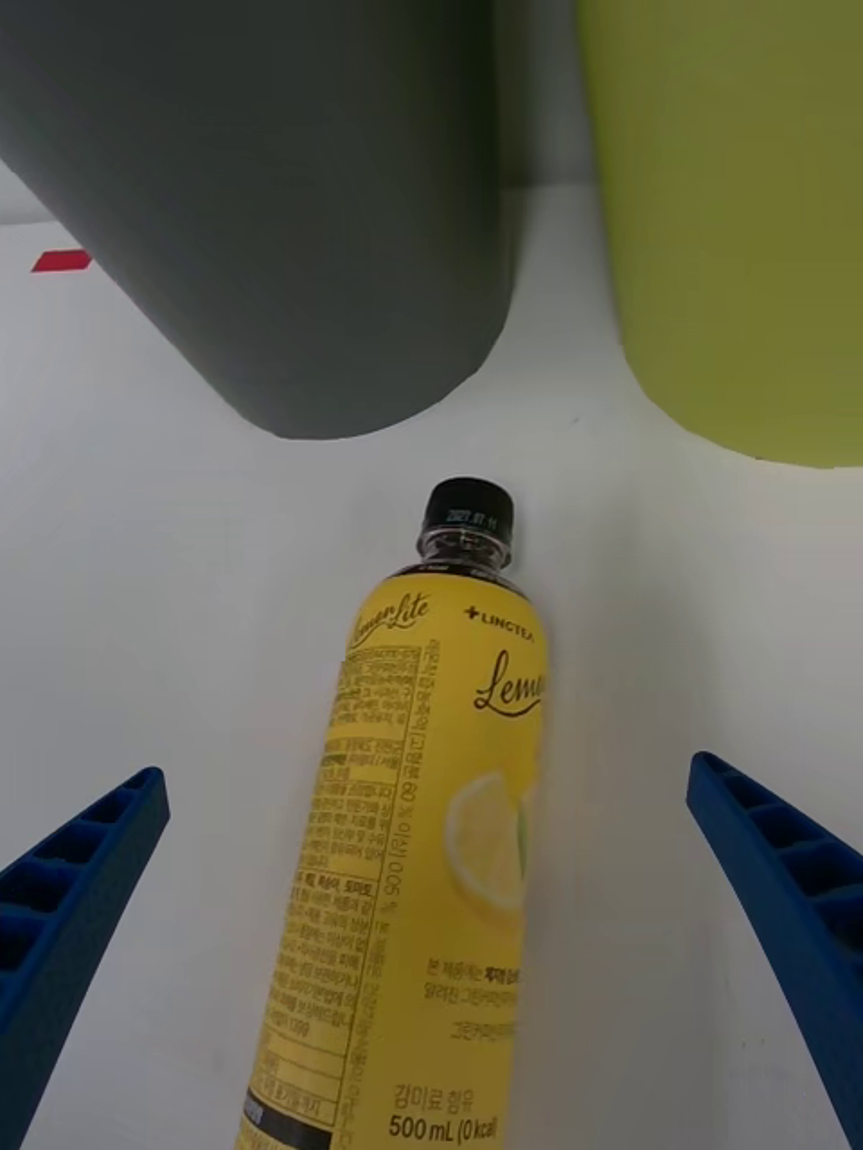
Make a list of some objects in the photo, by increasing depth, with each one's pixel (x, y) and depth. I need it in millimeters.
1. yellow plastic bottle: [391, 1017], 155 mm
2. yellow-green bin: [729, 133], 162 mm
3. gray bin: [301, 196], 214 mm

